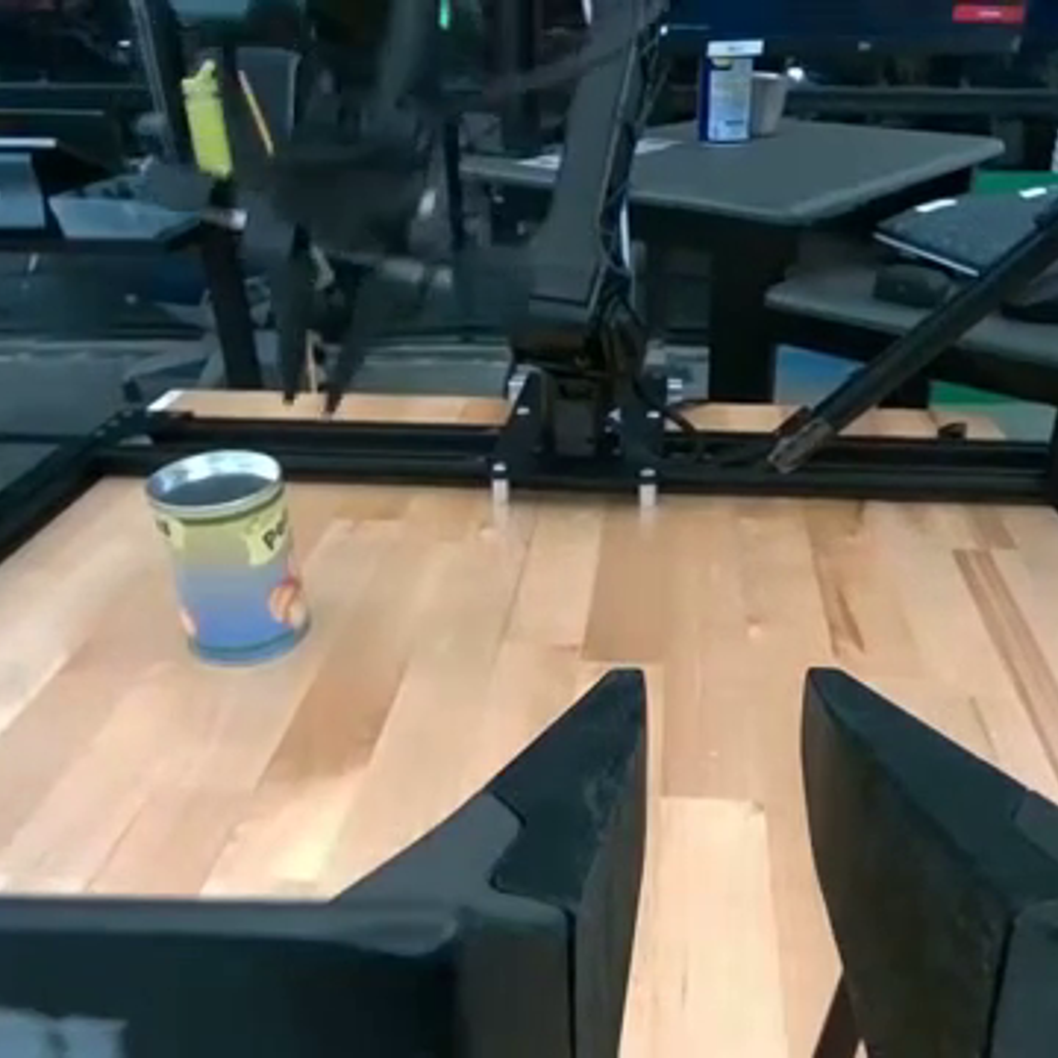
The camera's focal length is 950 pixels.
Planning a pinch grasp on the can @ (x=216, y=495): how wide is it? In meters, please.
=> Looks like 0.059 meters.
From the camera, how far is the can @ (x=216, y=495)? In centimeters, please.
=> Around 50.2 centimeters.
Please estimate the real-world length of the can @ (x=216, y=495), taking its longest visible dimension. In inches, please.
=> About 4.6 inches, I think.
